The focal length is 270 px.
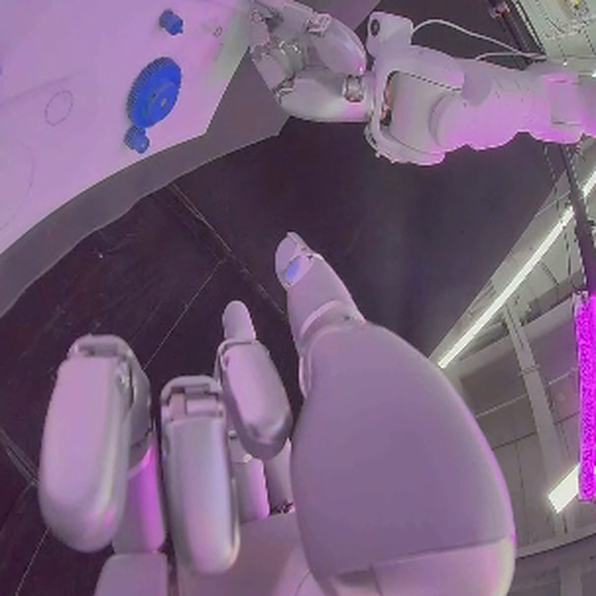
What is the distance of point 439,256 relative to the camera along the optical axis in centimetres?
113.5

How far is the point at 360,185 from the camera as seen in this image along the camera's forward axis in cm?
100.1

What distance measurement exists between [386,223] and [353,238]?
151 millimetres

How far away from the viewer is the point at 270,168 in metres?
0.938

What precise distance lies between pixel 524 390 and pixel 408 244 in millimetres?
2174

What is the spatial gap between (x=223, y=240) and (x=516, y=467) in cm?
302.7

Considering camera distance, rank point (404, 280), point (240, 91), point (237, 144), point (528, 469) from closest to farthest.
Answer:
1. point (240, 91)
2. point (237, 144)
3. point (404, 280)
4. point (528, 469)

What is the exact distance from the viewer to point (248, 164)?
91.9 cm

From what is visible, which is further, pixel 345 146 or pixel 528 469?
pixel 528 469

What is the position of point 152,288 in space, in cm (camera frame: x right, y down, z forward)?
(-44.8, -3.6, 76.0)

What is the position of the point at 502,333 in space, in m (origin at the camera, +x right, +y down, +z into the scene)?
(2.306, 0.239, 2.455)

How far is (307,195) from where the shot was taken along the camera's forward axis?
1.000 m

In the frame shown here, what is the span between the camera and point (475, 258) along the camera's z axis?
1.145 m

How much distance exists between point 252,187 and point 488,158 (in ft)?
3.331

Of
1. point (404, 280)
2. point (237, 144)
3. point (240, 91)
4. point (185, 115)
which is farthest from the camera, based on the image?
point (404, 280)

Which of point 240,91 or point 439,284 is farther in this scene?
point 439,284

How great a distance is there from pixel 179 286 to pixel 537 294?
367.7cm

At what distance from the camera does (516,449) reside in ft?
6.389

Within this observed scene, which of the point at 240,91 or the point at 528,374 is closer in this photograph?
the point at 240,91

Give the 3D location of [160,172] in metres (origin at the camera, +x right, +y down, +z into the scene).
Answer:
(-0.199, -0.152, 0.351)

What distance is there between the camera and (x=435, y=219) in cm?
106.8

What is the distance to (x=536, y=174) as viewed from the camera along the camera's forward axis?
99.0 cm

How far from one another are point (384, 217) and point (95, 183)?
1.014 metres
